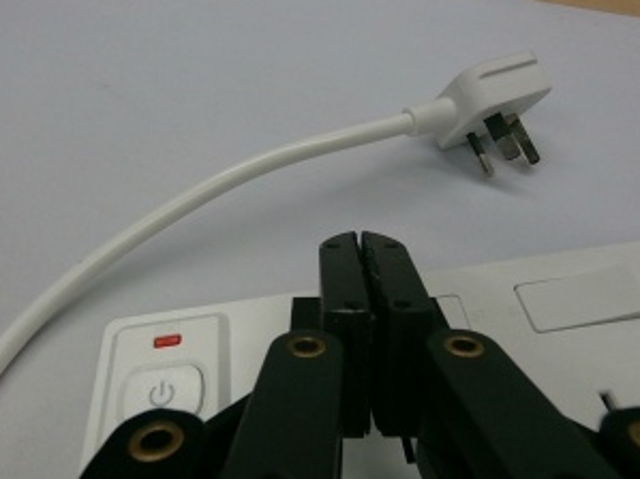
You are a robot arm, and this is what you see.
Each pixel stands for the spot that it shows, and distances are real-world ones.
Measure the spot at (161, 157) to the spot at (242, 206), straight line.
~5.0 cm
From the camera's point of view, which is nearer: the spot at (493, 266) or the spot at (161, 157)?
the spot at (493, 266)
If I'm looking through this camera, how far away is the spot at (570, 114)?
~19.9 cm
